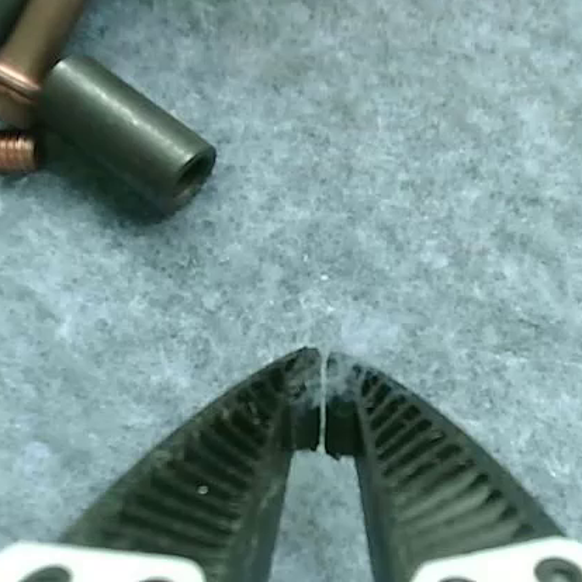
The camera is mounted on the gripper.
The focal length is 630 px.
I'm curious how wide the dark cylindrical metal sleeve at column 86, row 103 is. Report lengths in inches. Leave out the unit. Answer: 0.6
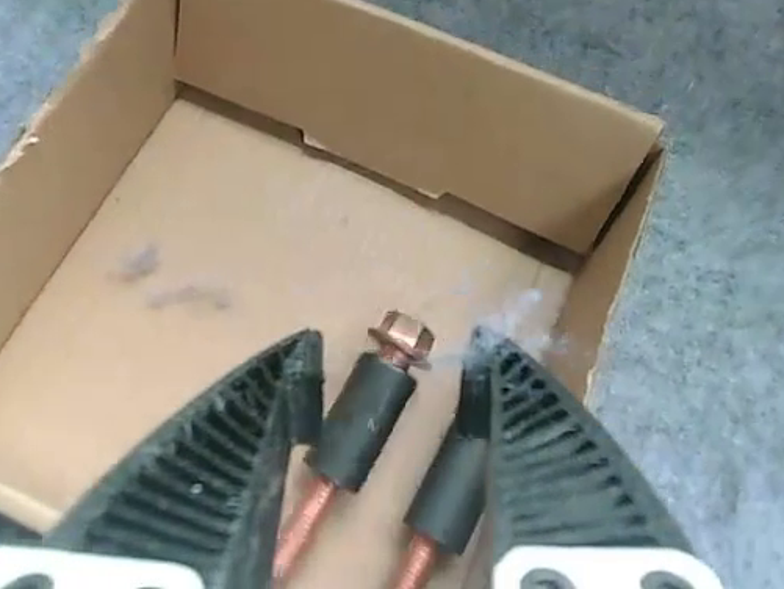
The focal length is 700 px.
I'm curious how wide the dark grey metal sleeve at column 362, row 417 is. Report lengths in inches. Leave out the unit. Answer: 0.6
